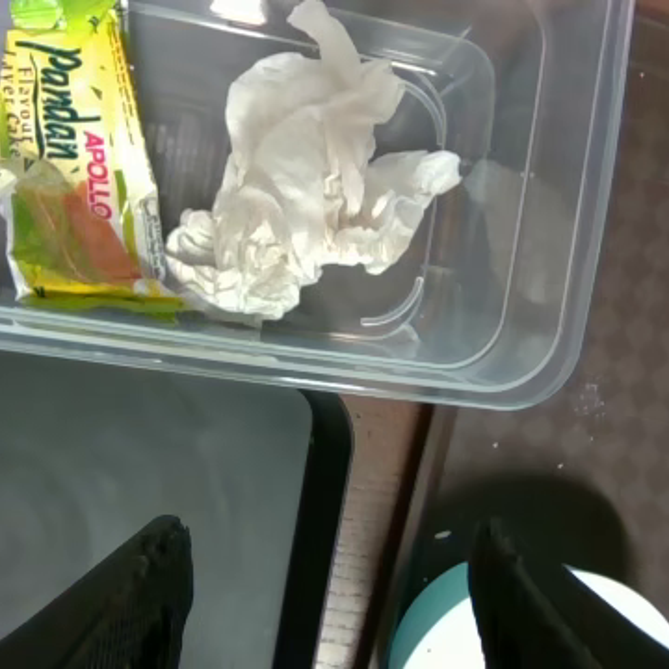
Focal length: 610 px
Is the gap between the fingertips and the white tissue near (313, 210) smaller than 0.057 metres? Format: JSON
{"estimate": false}
